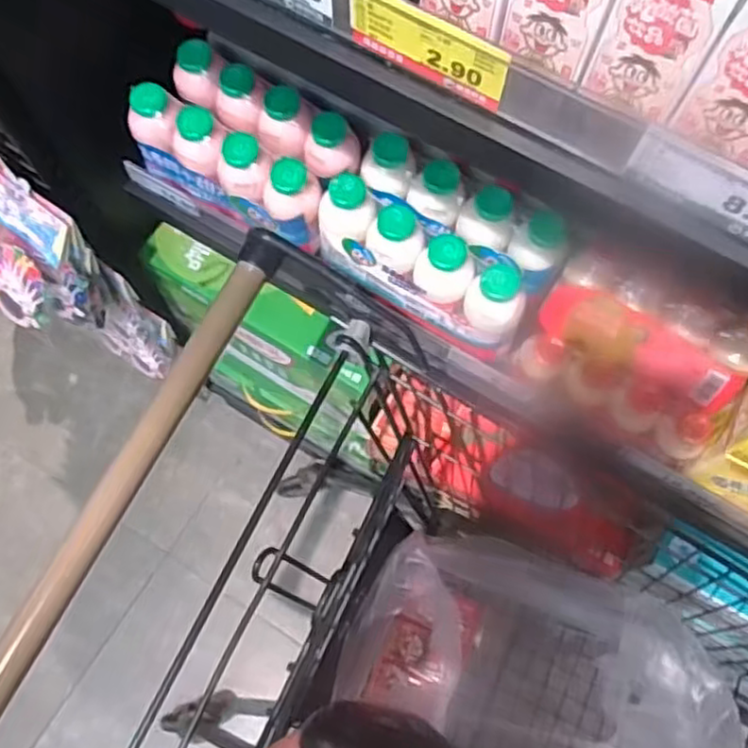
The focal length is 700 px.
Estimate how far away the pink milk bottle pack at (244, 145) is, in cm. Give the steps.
Endpoints: (131, 87), (323, 192)
Actual span ≈ 21.0 cm
Span in pixels = √((323 - 131)² + (192 - 87)²) = 219 px
Distance = focal length · actual span / span in pixels = 700 · 21.0 / 219 = 67.1 cm
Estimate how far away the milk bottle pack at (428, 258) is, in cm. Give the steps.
Endpoints: (333, 176), (539, 299)
Actual span ≈ 22.0 cm
Span in pixels = √((539 - 333)² + (299 - 176)²) = 240 px
Distance = focal length · actual span / span in pixels = 700 · 22.0 / 240 = 64.2 cm
